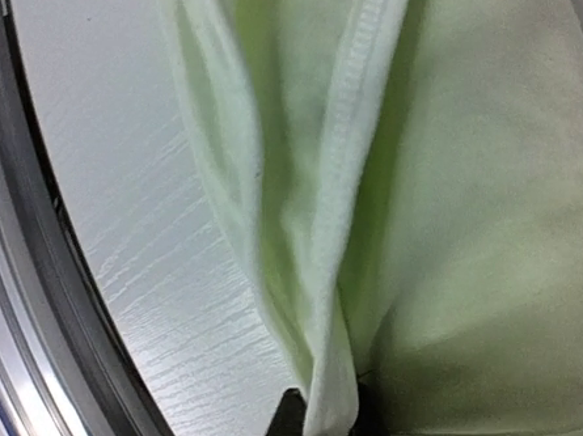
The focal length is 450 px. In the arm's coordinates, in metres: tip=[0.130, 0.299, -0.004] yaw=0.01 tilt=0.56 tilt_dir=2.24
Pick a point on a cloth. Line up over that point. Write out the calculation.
Cloth: at (409, 156)
Spot straight below the gripper: (333, 397)
Error right in the image ≈ 0.018 m
Error up in the image ≈ 0.056 m
Image right, in the arm's axes = (cos(yaw), sin(yaw)) = (cos(0.01), sin(0.01)) = (1.000, 0.010)
Image up, in the arm's axes = (-sin(yaw), cos(yaw)) = (-0.010, 1.000)
Move = error right × image right + error up × image up = 0.018 × (1.000, 0.010) + 0.056 × (-0.010, 1.000) = (0.017, 0.056) m
Target = tip + move = (0.130, 0.299) + (0.017, 0.056) = (0.147, 0.355) m
Length of the move = √(0.017² + 0.056²) = 0.059 m
Already lined up (within 0.02 m)? 0.059 ≥ 0.02, so no
